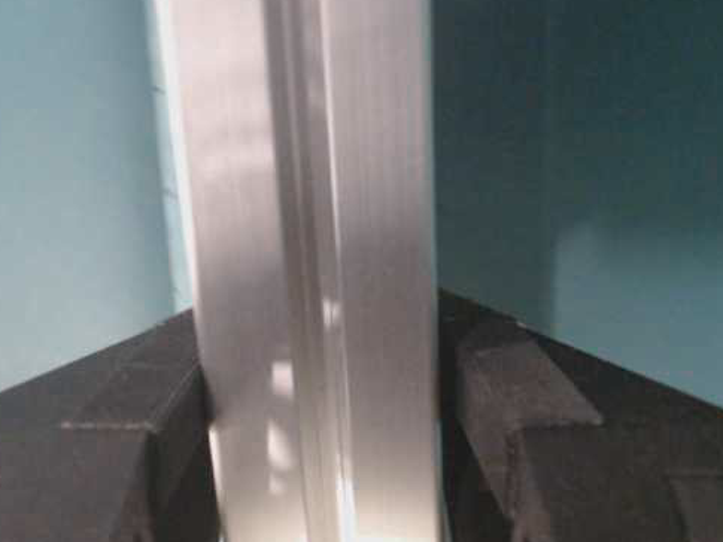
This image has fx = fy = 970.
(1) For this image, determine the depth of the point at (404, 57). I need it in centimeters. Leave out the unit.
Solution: 10.2
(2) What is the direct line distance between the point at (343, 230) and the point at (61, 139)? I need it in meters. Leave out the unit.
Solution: 0.088
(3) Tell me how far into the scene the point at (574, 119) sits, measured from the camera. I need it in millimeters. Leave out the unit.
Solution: 172
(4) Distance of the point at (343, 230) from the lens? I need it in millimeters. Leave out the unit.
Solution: 108
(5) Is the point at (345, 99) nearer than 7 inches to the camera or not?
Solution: yep
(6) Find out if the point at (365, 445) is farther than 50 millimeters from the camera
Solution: yep
